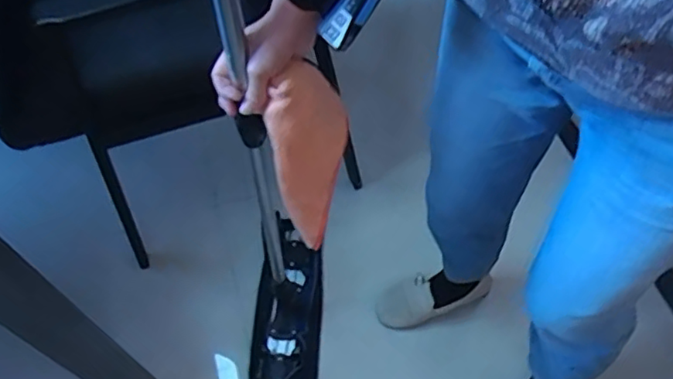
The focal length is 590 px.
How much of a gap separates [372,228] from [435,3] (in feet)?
2.503

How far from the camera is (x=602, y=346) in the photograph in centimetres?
79.5

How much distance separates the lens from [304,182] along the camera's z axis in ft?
2.366

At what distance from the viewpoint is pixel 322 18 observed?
612 millimetres

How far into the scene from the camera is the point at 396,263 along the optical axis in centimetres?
131.3

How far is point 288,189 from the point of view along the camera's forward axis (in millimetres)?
717

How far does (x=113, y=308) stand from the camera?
135.5 cm

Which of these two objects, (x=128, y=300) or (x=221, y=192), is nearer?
(x=128, y=300)

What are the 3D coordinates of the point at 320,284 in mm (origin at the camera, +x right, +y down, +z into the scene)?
(-35, 208, 1297)

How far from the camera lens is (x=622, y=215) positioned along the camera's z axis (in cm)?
59.4

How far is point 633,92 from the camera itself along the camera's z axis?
0.324 meters

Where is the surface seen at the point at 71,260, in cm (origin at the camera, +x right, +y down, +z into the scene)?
(-56.3, 15.0, 125.3)

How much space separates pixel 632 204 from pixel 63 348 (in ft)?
2.937

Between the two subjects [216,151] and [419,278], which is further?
[216,151]

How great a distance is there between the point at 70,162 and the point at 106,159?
0.153m

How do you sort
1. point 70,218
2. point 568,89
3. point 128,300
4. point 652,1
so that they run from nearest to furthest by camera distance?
point 652,1 < point 568,89 < point 70,218 < point 128,300

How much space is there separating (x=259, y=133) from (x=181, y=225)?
798mm

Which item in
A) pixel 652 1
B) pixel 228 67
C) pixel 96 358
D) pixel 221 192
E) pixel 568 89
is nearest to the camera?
pixel 652 1

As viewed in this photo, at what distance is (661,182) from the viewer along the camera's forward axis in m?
0.547

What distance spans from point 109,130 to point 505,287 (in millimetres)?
871

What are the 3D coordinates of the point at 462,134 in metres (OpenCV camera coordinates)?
(0.160, -0.069, 0.744)

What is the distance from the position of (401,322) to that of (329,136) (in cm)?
65.9
